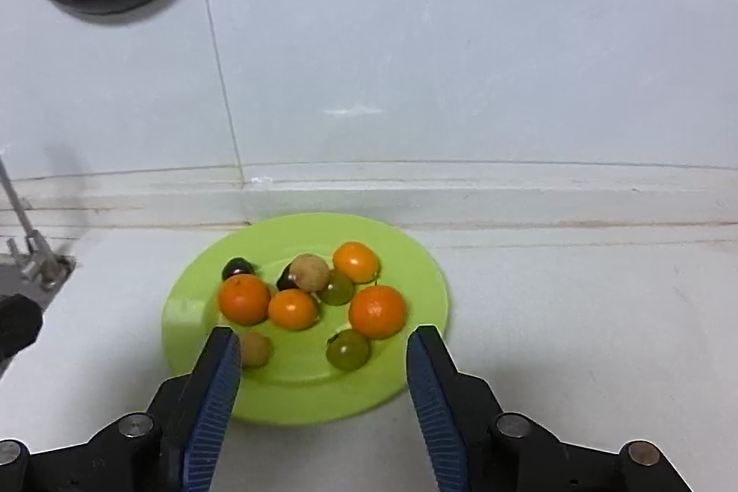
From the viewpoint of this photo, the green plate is 0.29 m away.
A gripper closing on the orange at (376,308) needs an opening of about 0.04 m.
